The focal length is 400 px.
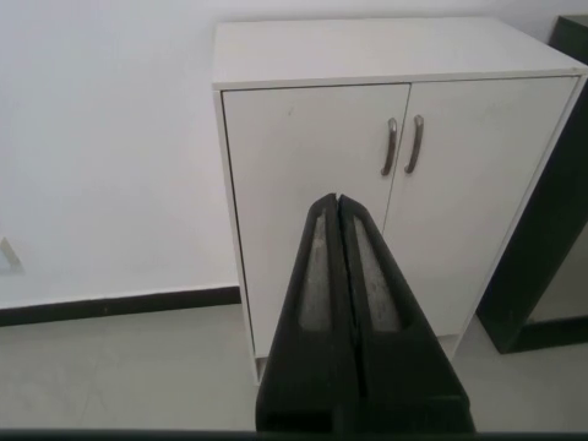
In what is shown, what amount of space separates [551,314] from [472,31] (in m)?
0.633

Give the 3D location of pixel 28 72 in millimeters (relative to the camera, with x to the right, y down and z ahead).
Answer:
(-419, -233, 646)

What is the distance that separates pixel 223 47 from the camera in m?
0.526

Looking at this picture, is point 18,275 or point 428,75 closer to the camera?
point 428,75

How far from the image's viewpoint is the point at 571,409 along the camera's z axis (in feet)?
2.900

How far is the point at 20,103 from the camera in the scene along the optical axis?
2.213 ft

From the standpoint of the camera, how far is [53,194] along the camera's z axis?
79.1 cm

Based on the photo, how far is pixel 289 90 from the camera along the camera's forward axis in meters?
0.448

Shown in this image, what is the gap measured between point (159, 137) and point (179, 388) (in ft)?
1.829

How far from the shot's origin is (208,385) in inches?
36.04

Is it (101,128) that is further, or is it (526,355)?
(526,355)

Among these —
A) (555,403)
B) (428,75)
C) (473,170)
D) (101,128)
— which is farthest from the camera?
(555,403)

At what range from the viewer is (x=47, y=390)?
2.981 ft

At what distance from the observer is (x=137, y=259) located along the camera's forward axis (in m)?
0.933

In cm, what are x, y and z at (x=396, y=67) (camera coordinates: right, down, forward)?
(12.1, -18.0, 47.3)

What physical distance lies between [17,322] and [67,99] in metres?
0.638

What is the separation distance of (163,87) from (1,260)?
532 millimetres
